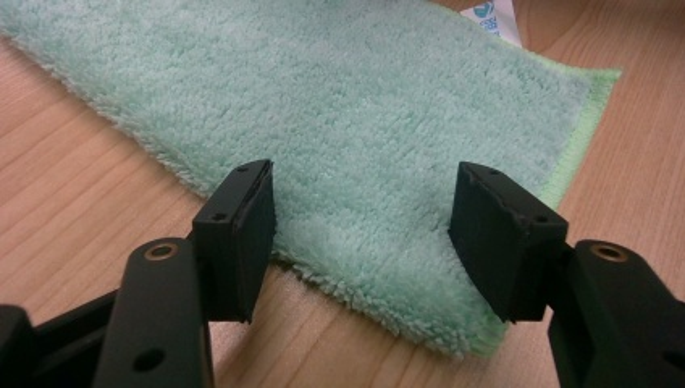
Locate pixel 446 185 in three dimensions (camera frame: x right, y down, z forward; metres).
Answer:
(0.033, -0.003, 0.108)

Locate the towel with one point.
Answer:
(340, 138)

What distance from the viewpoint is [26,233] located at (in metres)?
0.10

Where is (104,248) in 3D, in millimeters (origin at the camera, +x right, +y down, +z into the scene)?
(-69, 16, 101)

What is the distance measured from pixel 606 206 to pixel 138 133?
0.539 feet

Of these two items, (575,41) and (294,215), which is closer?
(294,215)

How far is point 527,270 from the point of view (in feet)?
0.23

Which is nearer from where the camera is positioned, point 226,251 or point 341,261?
point 226,251

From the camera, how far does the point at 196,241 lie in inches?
2.70

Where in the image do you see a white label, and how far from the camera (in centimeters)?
[493,18], 16.5 centimeters

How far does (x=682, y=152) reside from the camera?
0.14 metres

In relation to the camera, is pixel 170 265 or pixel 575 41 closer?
pixel 170 265

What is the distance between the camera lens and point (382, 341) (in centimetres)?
9.5

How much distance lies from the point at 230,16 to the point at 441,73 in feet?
0.30

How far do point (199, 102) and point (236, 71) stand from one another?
0.02m

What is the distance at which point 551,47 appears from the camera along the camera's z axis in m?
0.16

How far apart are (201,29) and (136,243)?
0.09 metres

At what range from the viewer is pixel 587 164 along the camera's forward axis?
0.423 ft

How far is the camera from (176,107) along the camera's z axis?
0.12m
